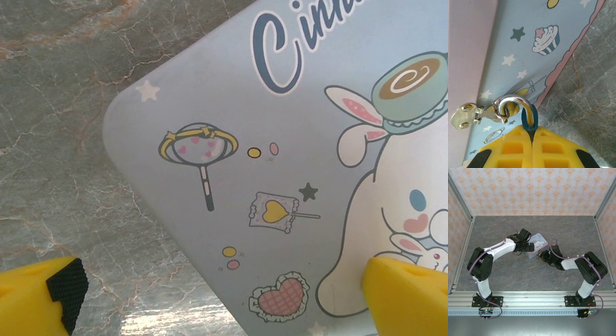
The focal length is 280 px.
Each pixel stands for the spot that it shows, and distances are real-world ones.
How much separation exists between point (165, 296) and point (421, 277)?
0.125 m

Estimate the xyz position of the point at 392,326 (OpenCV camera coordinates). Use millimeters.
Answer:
(49, 46, 80)

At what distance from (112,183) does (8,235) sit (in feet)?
0.192

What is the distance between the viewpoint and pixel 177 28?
14.9 cm

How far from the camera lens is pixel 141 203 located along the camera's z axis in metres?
0.151

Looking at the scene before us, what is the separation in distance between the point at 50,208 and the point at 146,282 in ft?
0.212

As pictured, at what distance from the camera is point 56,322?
0.079m

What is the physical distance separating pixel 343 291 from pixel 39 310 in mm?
93

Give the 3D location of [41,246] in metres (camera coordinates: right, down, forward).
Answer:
(-0.096, 0.041, 0.144)

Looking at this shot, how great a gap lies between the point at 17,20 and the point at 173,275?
6.07 inches

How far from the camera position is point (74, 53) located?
0.141 m

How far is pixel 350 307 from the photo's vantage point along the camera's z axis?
97mm

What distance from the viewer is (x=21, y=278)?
0.074 m

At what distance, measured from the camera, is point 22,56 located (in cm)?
13.7

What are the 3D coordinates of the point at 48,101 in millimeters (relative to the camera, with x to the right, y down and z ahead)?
(-90, -34, 140)

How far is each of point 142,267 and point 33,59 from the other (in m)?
0.123

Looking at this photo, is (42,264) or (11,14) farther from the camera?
(11,14)

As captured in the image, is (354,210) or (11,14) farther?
(11,14)

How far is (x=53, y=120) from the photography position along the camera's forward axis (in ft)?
0.464

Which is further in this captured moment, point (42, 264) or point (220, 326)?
point (220, 326)

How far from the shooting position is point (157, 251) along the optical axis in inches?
6.06
